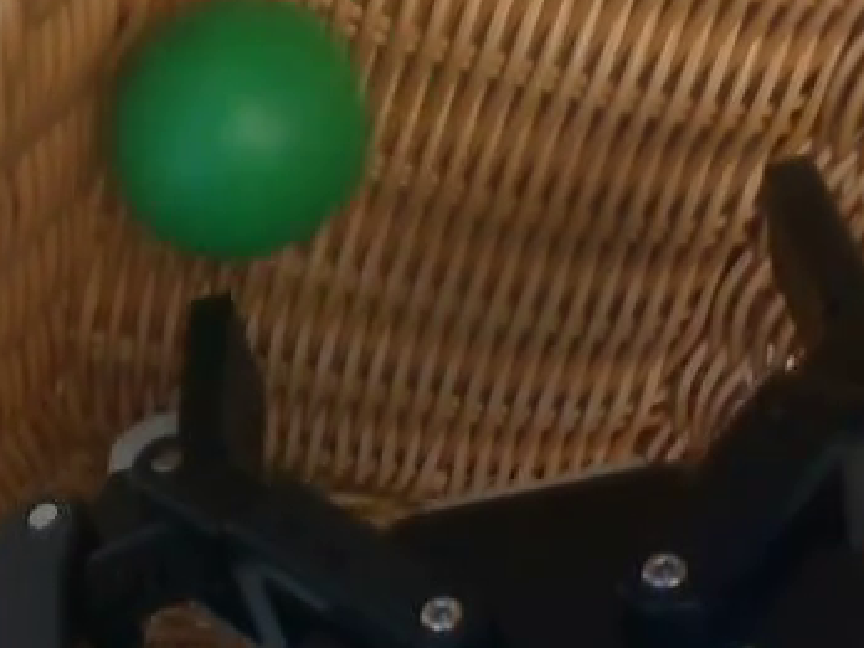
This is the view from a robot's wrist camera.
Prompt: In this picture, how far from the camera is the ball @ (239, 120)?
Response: 24.9 centimetres

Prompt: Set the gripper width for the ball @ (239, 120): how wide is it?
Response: 4.8 centimetres

